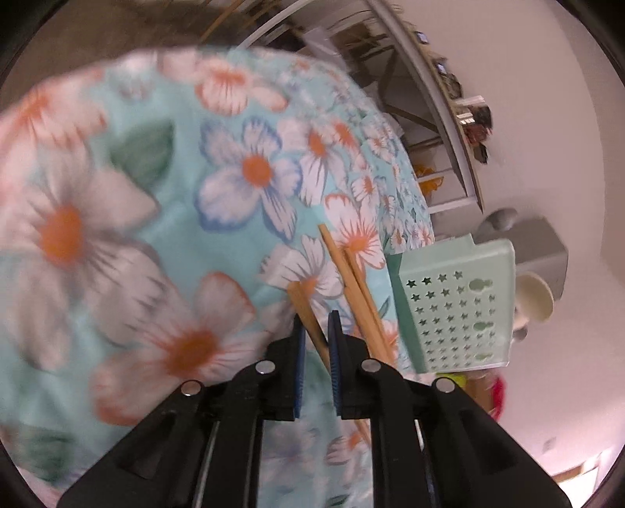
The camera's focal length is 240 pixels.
camera-to-pixel (333, 362) distance ... 8.8 cm
nearer to lens (pixel (391, 83) / pixel (458, 251)) ... pixel (458, 251)
pixel (359, 289) depth beyond pixel (174, 184) ... 9.6 cm
distance camera to pixel (239, 259) ... 9.3 cm
estimated depth of pixel (358, 331) ... 16.2 cm
3D dist pixel (359, 289) to pixel (458, 251) ... 11.6 cm
